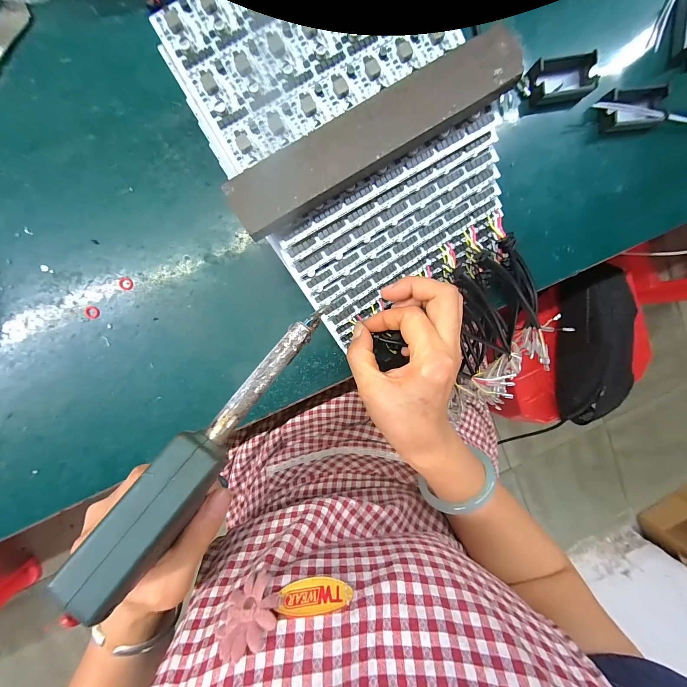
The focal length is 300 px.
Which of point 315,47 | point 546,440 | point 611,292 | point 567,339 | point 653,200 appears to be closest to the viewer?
point 315,47

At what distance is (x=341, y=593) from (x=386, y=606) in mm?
26

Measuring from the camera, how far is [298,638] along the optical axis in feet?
0.515

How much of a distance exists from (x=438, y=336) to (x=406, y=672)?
18.5 centimetres

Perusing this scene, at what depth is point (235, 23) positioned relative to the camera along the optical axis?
18.6 cm

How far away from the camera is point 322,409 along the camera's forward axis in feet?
1.216

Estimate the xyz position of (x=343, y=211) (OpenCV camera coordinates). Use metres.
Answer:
(0.000, -0.091, 0.204)

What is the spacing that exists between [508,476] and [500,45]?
1312 millimetres

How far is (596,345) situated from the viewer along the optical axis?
0.471 m

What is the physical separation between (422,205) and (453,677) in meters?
0.277

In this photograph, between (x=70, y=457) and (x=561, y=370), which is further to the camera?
(x=561, y=370)

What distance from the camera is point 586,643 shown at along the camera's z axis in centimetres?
20.5

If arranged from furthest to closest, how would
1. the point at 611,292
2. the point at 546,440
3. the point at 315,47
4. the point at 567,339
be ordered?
1. the point at 546,440
2. the point at 567,339
3. the point at 611,292
4. the point at 315,47

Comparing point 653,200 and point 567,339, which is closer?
point 653,200

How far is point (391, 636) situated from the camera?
161mm

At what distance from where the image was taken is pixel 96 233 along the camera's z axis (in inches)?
9.65

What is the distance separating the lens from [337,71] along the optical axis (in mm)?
193

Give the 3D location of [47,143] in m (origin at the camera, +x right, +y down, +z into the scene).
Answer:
(-0.233, -0.157, 0.233)

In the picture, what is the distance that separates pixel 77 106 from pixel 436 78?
0.271 metres

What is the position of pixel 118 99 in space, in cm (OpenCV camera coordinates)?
(-17.9, -19.4, 23.6)

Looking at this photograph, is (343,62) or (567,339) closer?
(343,62)

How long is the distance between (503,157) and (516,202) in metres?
0.042

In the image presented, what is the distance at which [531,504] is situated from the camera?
115.0 centimetres
